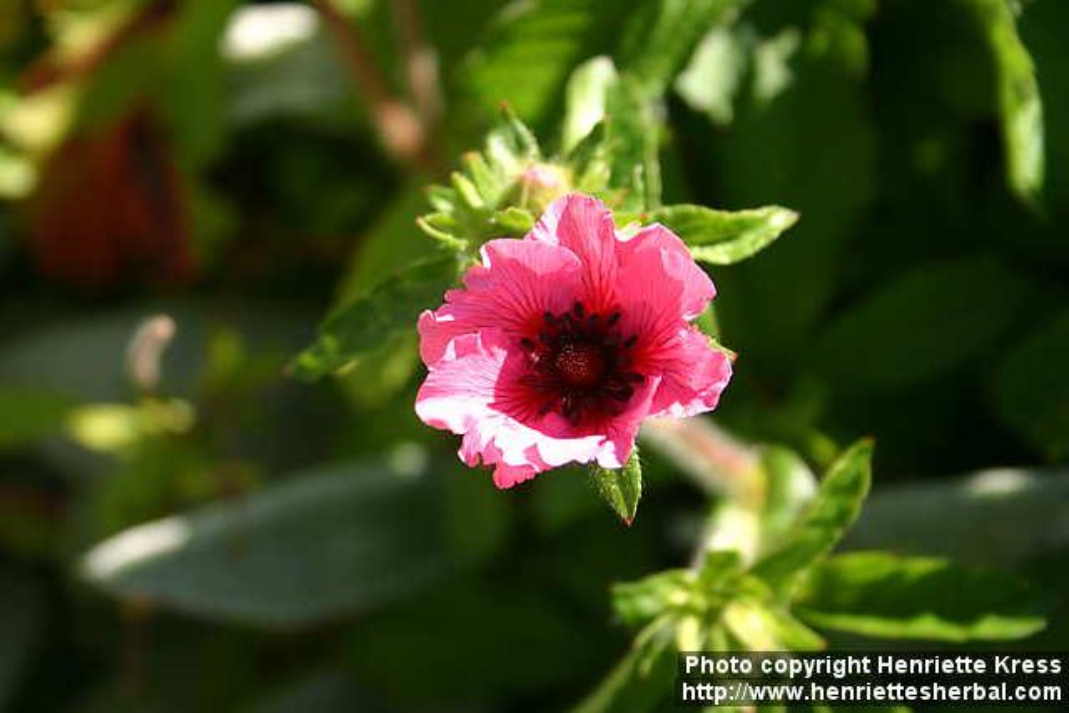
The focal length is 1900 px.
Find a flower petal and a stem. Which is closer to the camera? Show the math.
Flower petal: at (508, 419), depth ≈ 14.7 cm
Stem: at (709, 458), depth ≈ 18.5 cm
Compare the depths: 14.7 < 18.5
Closer: flower petal
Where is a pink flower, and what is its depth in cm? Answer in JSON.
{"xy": [570, 344], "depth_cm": 15.7}
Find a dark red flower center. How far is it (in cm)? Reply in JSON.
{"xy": [582, 364], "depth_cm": 15.6}
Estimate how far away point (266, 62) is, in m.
0.24
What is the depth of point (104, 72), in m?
0.23
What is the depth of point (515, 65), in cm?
18.4
